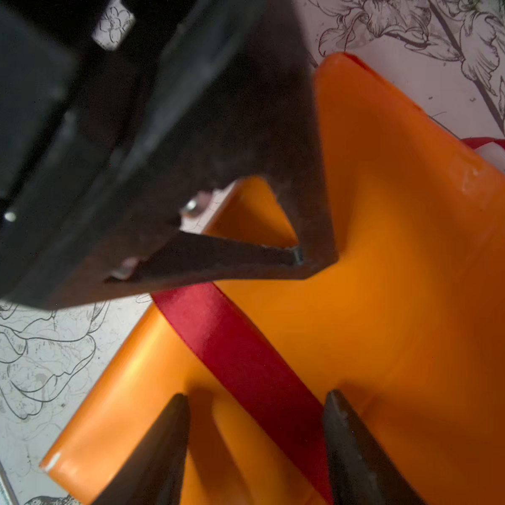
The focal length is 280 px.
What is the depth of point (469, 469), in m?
0.094
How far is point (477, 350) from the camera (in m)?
0.095
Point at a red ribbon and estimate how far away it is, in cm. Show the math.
Position in the image: (236, 350)
Opposite edges: (238, 403), (285, 362)
Span in pixels = sqrt((285 - 238)^2 + (403 - 362)^2) = 62 px
Physical span: about 2.0 cm
Depth = focal length * physical span / span in pixels = 280 * 2.0 / 62 = 9.0 cm
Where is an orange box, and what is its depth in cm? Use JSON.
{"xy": [449, 306], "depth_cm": 9.6}
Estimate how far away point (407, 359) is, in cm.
9.5
